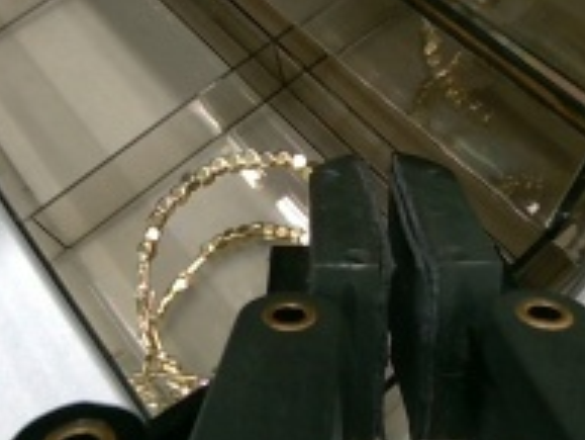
Does the camera see point (428, 317) from a shorter distance than point (204, 147)?
(A) No
(B) Yes
Answer: (B) Yes
Does the camera see point (110, 308) from a shorter distance than point (365, 292)?
(A) No
(B) Yes
Answer: (A) No
Does the camera see point (301, 135) from a shorter distance than point (259, 344)?
(A) No
(B) Yes
Answer: (A) No
If I drew a straight line from point (110, 308) to point (259, 344), how long would it be?
(A) 3.3in
(B) 1.8in
Answer: (A) 3.3in
Estimate, in the real 3D scene, the distance from point (271, 201) to point (204, 147).
(A) 1.0in
(B) 0.6in
(C) 0.3in
(D) 0.2in
Answer: (A) 1.0in
How far into the scene is point (271, 201), counting from the camera?
(A) 5.7in
(B) 11.0in
Answer: (A) 5.7in
Can you estimate how far point (428, 317) is from point (301, 135)?
(A) 6.6in
(B) 3.5in
(C) 12.7in
Answer: (B) 3.5in
